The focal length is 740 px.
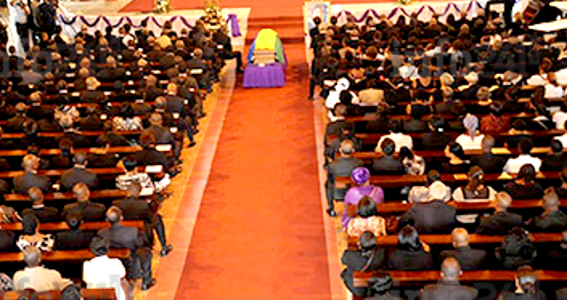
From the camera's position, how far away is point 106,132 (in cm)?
1103

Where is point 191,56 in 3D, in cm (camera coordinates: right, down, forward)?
(-195, -198, 1584)

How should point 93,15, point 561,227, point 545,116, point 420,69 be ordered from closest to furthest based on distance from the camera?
1. point 561,227
2. point 545,116
3. point 420,69
4. point 93,15

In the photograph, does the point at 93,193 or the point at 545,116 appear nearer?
the point at 93,193

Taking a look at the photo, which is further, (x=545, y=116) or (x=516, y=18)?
(x=516, y=18)

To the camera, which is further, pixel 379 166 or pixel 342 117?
pixel 342 117

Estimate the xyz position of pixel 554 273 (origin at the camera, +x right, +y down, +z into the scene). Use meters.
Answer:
(2.45, 1.12, 6.78)

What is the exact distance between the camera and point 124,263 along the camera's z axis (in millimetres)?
7906

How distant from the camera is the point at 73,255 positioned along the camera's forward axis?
7.55m

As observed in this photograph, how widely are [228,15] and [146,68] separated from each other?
667 centimetres

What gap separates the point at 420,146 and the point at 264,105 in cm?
537

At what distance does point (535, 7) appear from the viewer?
2002 cm

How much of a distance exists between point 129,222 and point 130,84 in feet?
21.1

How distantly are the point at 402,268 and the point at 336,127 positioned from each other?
430cm

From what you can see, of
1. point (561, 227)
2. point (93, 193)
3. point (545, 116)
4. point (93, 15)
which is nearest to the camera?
point (561, 227)

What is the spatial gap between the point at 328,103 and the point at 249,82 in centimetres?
381

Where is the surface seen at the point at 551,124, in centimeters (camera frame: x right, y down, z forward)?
(395, -37, 1116)

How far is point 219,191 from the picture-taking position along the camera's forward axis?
11.0m

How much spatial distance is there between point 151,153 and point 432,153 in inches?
152

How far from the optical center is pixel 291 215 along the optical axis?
10.1 meters

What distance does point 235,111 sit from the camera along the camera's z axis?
14.9 m

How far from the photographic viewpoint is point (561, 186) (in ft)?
28.2

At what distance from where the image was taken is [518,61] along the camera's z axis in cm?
1439
